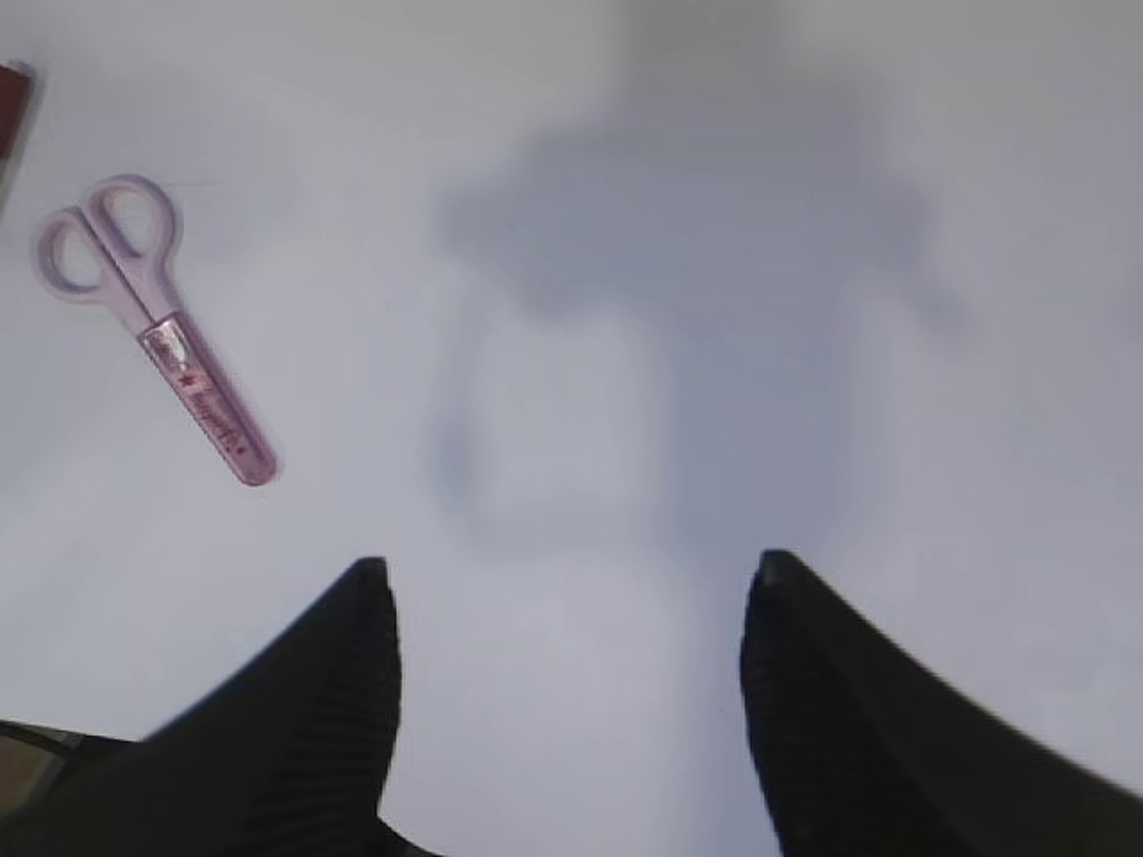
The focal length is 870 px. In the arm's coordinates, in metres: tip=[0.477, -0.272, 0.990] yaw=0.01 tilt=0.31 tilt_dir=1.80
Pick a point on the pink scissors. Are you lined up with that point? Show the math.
Pink scissors: at (150, 320)
Going straight down, the gripper lands at: (595, 398)
Error right in the image ≈ -0.162 m
Error up in the image ≈ 0.030 m
Image right, in the arm's axes = (cos(yaw), sin(yaw)) = (cos(0.01), sin(0.01)) = (1.000, 0.010)
Image up, in the arm's axes = (-sin(yaw), cos(yaw)) = (-0.010, 1.000)
Move = error right · image right + error up · image up = -0.162 · (1.000, 0.010) + 0.030 · (-0.010, 1.000) = (-0.162, 0.028) m
New position = tip + move = (0.477, -0.272) + (-0.162, 0.028) = (0.315, -0.244) m
Length of the move = √((-0.162)² + 0.028²) = 0.164 m
Lined up (within 0.02 m)? 0.164 ≥ 0.02, so no
